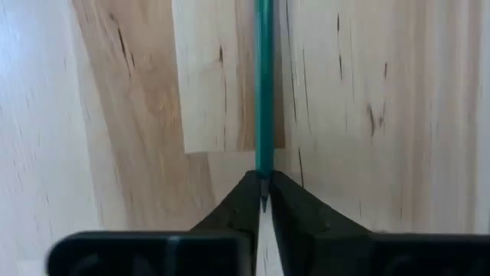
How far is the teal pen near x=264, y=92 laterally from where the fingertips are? It's 0.4 centimetres to the left.
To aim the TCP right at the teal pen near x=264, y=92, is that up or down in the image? The answer is up.
